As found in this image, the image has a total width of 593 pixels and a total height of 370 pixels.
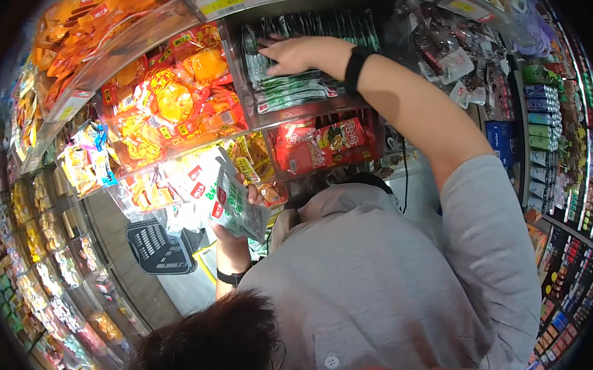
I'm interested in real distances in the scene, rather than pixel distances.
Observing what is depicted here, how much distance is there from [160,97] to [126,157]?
190 millimetres

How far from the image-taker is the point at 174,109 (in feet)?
0.950

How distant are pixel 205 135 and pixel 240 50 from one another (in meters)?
0.198

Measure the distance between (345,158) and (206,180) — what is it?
0.411 metres

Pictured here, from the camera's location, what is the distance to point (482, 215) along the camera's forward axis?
0.143 metres

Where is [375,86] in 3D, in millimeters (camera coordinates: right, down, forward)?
(94, -119, 218)

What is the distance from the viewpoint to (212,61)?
0.280 m

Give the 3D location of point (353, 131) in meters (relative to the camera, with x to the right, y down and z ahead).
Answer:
(0.153, -0.144, 0.540)

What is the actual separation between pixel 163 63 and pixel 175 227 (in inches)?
28.34

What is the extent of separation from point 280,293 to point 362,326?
0.097 metres

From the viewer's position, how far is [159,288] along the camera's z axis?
1.611 meters

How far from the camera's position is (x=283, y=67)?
30.2 cm

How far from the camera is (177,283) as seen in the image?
4.857ft

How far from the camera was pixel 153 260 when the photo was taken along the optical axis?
1156 millimetres

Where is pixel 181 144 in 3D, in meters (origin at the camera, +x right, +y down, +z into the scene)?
(-0.197, -0.070, 0.317)

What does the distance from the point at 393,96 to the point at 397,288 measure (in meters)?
0.206

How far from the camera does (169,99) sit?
0.277m

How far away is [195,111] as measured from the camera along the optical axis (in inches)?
12.17
